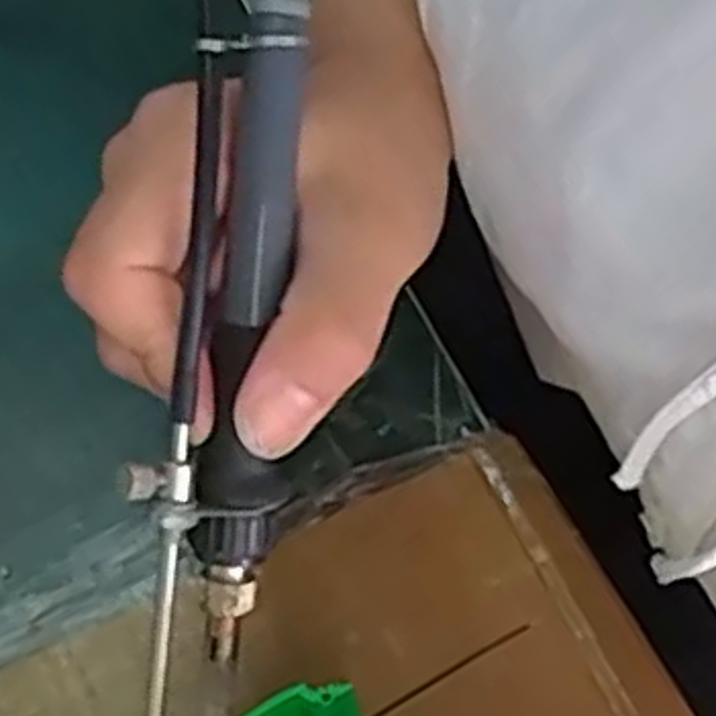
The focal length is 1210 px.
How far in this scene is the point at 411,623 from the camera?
32.2 centimetres

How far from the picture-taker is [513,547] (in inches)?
13.16

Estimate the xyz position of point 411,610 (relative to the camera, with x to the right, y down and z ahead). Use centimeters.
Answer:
(1.4, 6.8, 32.4)

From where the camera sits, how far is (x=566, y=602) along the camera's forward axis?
1.083ft

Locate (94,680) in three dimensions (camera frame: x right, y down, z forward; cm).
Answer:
(-6.9, 8.5, 31.0)

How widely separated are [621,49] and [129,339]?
0.365 ft

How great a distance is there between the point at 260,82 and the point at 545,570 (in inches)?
6.25

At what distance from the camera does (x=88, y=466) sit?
33.6 centimetres

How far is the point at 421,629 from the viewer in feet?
1.06

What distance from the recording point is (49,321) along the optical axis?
34.8 cm

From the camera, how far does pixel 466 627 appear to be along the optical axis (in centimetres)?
32.3

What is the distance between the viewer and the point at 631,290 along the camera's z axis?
10.02 inches

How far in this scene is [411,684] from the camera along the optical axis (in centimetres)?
31.3

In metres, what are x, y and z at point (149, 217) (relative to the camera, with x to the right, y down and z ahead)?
(-0.042, -0.029, 0.244)
